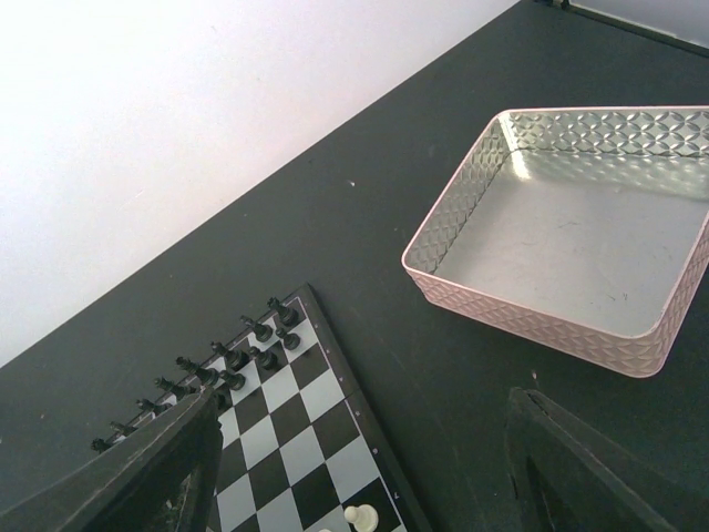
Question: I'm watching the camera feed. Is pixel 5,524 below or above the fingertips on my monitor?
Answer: Below

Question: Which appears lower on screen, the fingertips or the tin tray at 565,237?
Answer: The fingertips

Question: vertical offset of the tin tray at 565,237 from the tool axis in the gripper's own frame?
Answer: Down 2 in

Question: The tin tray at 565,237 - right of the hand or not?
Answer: Yes

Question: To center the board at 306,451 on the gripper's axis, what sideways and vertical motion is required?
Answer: Left 1 in, down 7 in

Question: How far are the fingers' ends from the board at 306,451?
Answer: 10 in

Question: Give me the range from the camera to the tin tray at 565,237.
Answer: 13 in

